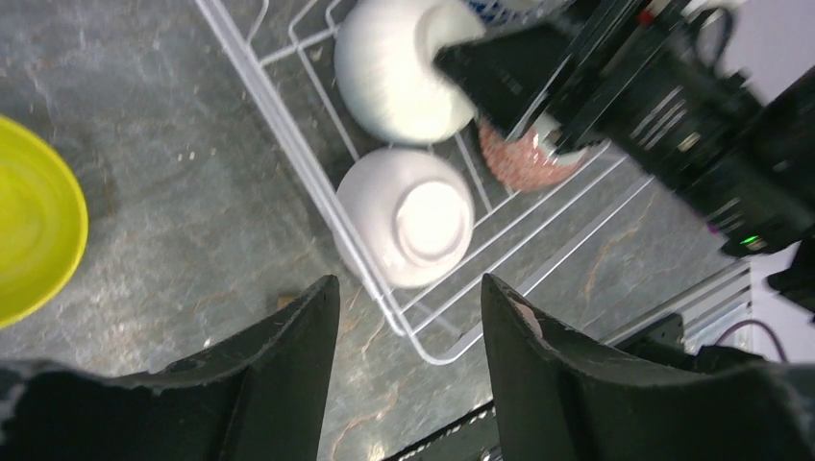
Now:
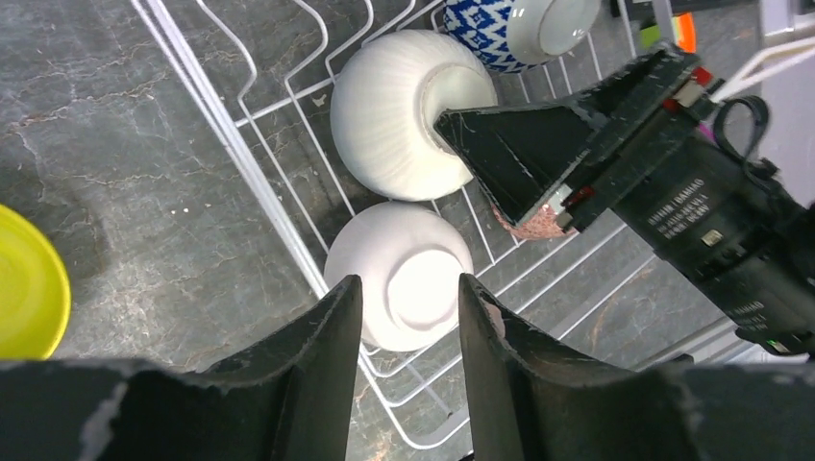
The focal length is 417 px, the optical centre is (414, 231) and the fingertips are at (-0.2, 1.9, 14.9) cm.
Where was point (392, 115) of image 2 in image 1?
[394, 50]
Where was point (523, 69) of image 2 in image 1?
[508, 19]
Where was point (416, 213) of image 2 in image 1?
[416, 154]
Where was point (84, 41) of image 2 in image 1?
out of view
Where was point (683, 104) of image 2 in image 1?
[655, 13]
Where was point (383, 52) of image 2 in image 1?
out of view
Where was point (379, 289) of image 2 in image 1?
[386, 218]
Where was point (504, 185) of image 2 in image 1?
[496, 105]
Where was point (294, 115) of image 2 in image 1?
[295, 66]
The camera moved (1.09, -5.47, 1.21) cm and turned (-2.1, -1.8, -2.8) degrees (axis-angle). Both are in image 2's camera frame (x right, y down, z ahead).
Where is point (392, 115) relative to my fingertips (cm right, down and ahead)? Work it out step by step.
In image 1: (394, 50)
Lens distortion: small
With the camera's turn undone = (394, 50) rotated by (2.1, 1.8, 2.8) degrees = (416, 31)
Parallax in y = 31 - 115 = -84 px
Pixels from centre = 31 - 231 = -200 px
Depth = (focal length * move down - pixels from centre * move ahead) / parallax = (417 * (-5.47) - (-200) * 1.21) / (-84) = (-2280.99 - (-242)) / (-84) = -2038.99 / (-84) = 24.3 cm
Right of the camera = (x - centre x) * depth / focal length = (392 - 414) * 24.3 / 417 = -1.3 cm
Down from the camera = (y - centre y) * depth / focal length = (115 - 231) * 24.3 / 417 = -6.8 cm
From the fingertips = (right, down, depth) - fingertips = (-1.3, -6.8, 24.3) - (-0.2, 1.9, 14.9) = (-1.1, -8.7, 9.4) cm
Is that point where the fingertips would close? no
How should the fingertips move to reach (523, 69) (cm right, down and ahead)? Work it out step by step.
In image 1: (508, 19)
Lens distortion: small
With the camera's turn undone = (508, 19) rotated by (2.1, 1.8, 2.8) degrees = (535, 3)
Parallax in y = 3 - 69 = -66 px
Pixels from centre = 3 - 231 = -228 px
Depth = (focal length * move down - pixels from centre * move ahead) / parallax = (417 * (-5.47) - (-228) * 1.21) / (-66) = (-2280.99 - (-275.88)) / (-66) = -2005.11 / (-66) = 30.4 cm
Right of the camera ≈ 8.0 cm
Down from the camera ≈ -11.9 cm
From the fingertips = (right, down, depth) - fingertips = (8.0, -11.9, 30.4) - (-0.2, 1.9, 14.9) = (8.2, -13.8, 15.5) cm
Is that point where the fingertips would close? no
